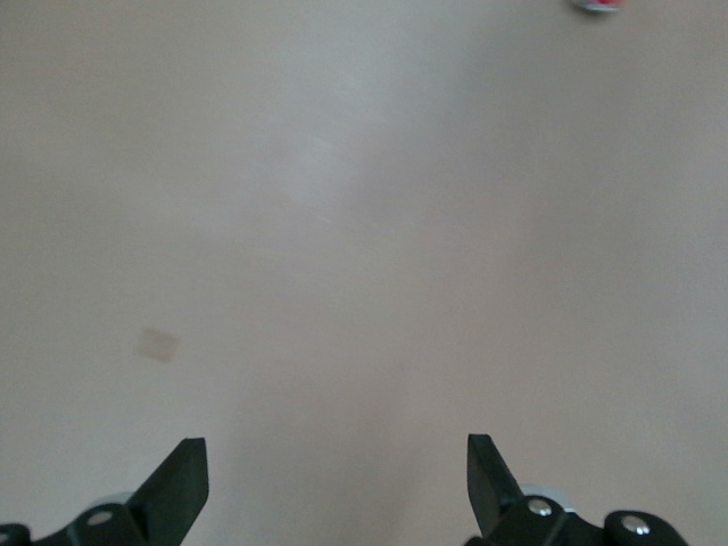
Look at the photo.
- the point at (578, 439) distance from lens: 427 mm
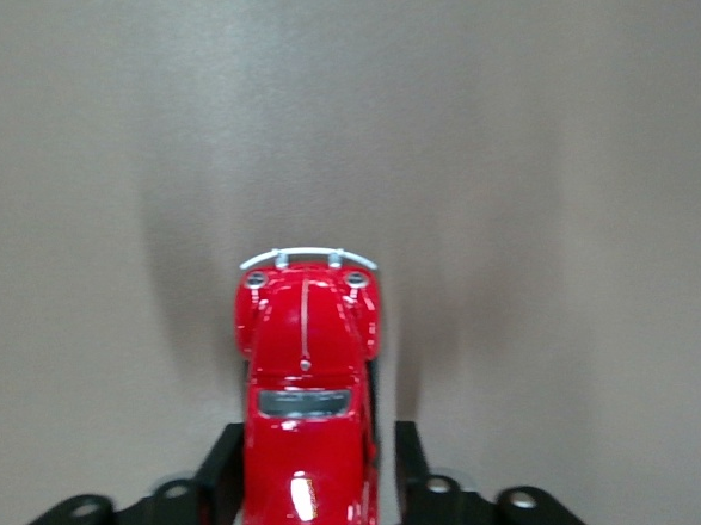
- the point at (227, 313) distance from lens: 159 mm
